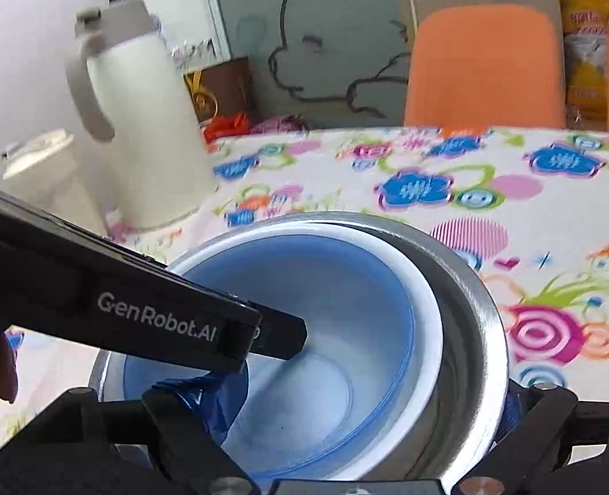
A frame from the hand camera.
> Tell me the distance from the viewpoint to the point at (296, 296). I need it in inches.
6.3
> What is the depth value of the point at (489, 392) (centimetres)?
9.6
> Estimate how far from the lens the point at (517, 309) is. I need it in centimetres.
23.8
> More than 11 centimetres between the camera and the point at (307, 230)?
yes
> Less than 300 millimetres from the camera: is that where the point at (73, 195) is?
no
